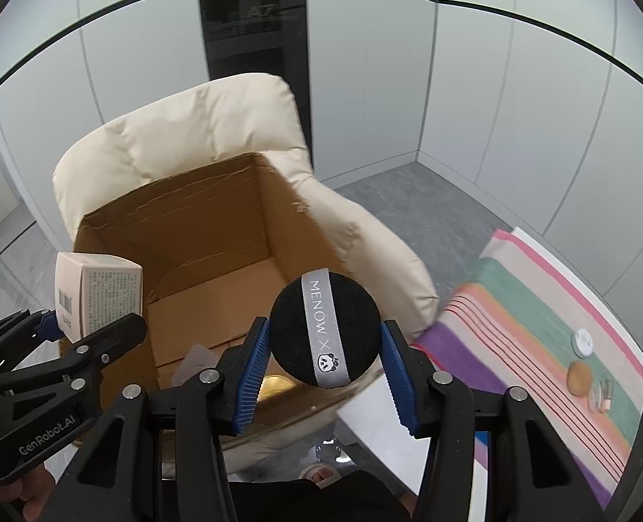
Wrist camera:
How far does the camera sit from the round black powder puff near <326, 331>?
4.5 inches

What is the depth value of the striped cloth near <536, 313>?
14.0 inches

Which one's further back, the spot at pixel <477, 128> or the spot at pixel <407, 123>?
The spot at pixel <407, 123>

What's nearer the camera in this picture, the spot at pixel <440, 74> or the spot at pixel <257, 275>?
The spot at pixel <257, 275>

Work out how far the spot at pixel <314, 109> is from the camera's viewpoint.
38.4 inches

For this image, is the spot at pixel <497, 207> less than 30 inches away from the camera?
No

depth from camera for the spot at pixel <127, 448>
1.7 inches

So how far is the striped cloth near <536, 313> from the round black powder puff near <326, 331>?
17.8 inches

